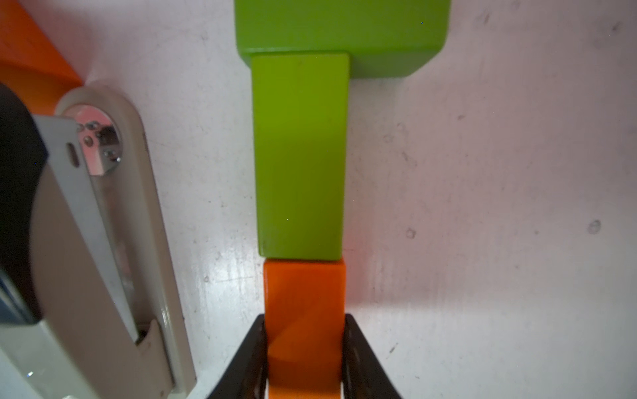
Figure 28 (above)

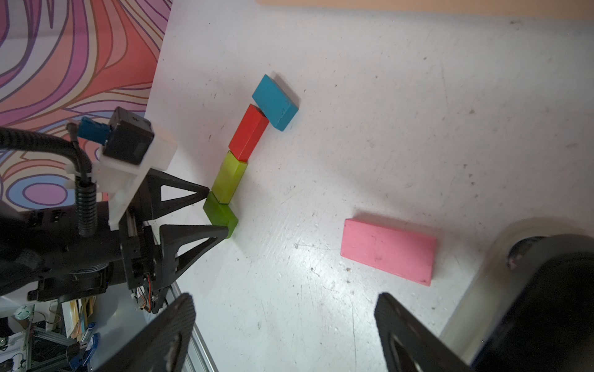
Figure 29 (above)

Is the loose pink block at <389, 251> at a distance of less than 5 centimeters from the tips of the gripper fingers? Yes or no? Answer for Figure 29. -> no
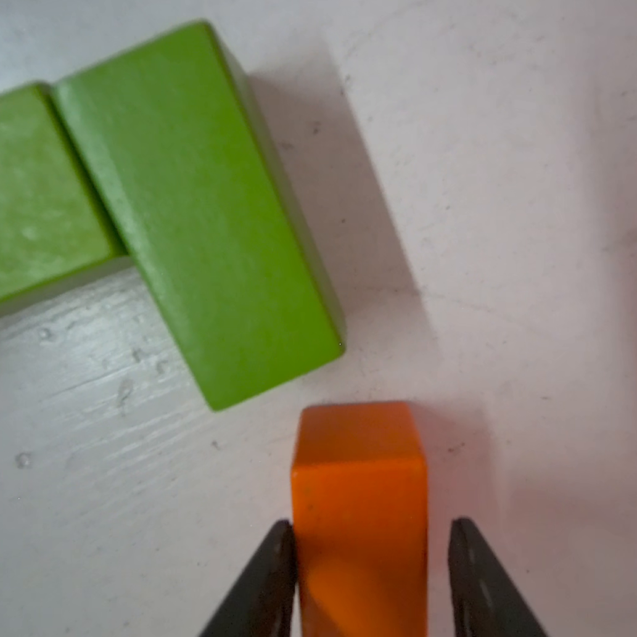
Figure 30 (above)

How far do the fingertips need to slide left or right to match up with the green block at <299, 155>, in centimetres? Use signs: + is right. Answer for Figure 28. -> -0.4
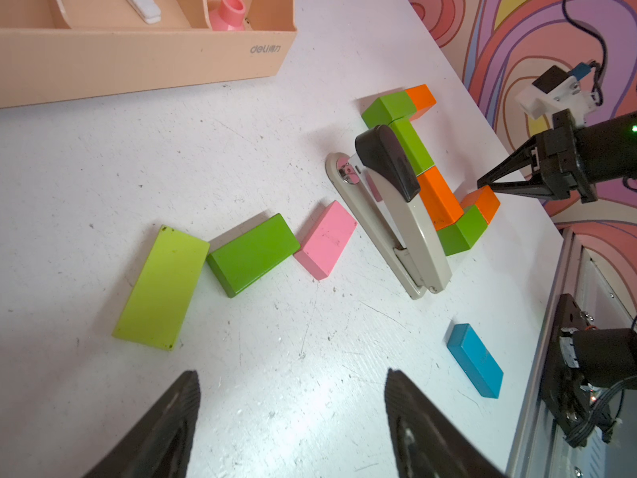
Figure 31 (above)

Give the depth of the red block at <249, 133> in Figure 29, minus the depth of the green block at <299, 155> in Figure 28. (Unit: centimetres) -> 17.7
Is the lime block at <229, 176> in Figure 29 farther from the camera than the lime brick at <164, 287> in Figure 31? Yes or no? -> yes
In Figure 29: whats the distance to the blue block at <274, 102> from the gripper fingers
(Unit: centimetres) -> 19.2
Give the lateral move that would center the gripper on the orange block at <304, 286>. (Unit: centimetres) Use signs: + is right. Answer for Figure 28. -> -0.2
